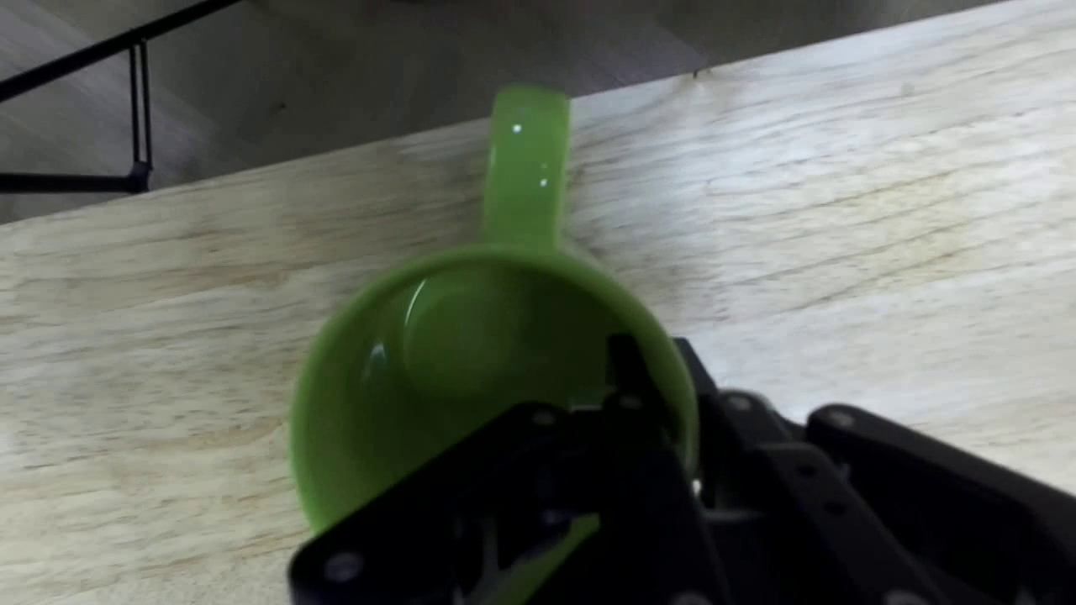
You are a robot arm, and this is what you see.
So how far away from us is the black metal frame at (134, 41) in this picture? 27.3 inches
